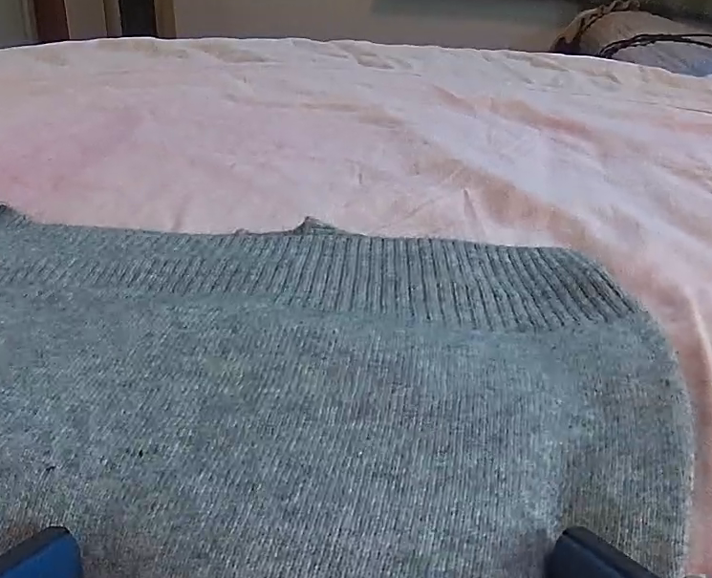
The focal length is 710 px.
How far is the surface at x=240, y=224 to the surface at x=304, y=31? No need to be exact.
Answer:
120 centimetres
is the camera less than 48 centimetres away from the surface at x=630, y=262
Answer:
Yes
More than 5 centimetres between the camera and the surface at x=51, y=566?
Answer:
Yes
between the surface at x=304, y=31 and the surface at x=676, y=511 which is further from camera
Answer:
The surface at x=304, y=31
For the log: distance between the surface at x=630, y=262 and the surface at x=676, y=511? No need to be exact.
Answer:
14 centimetres
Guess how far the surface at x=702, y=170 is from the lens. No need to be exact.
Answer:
35 centimetres
